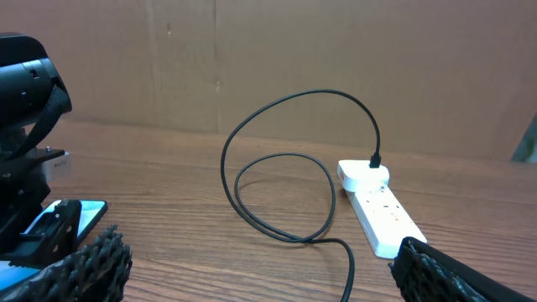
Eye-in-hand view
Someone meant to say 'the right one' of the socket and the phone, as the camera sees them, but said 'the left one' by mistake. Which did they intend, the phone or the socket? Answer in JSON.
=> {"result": "the socket"}
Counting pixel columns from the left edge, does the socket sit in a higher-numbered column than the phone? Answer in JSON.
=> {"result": "yes"}
